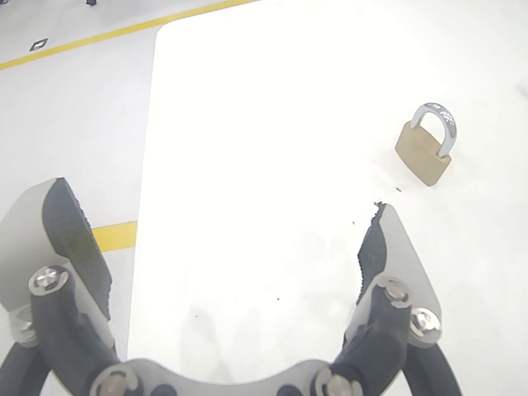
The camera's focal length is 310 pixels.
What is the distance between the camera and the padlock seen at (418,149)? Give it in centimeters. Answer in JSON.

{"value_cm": 23.6}

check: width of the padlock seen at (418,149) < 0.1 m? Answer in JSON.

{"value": true}

